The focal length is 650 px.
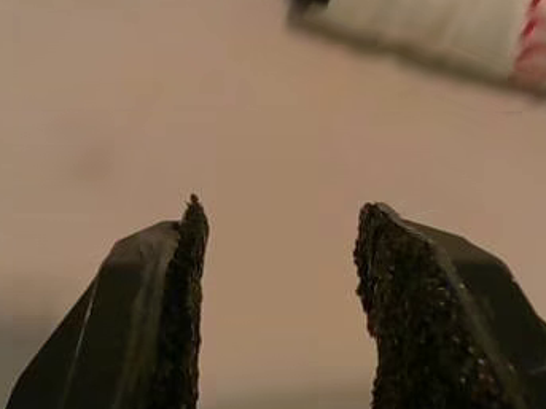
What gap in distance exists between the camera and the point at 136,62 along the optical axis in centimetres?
33.8

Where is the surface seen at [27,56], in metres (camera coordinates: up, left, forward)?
(0.078, 0.128, 0.324)

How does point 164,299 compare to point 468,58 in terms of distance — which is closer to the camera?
point 164,299

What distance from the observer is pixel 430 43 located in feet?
1.161

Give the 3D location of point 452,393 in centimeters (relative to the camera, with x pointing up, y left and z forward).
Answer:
(-2.0, -1.9, 7.1)

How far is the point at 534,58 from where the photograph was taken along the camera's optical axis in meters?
0.349

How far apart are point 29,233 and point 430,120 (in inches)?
8.81

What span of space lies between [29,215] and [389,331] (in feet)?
0.799

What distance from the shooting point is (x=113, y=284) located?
7.6cm

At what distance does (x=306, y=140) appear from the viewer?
0.345 m

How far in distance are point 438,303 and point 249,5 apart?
0.317m

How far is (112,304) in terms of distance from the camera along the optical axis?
0.073 m

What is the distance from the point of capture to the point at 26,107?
0.315 metres

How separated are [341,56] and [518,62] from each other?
9.4 centimetres

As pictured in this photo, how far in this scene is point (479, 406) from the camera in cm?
6.6

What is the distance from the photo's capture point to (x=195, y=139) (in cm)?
33.1

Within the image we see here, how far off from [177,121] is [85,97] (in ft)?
0.162

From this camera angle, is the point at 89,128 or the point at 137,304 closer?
the point at 137,304

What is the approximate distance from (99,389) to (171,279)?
0.062 ft

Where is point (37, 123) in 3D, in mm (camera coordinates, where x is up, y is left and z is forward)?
(41, 118, 313)

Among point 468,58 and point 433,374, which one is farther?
point 468,58
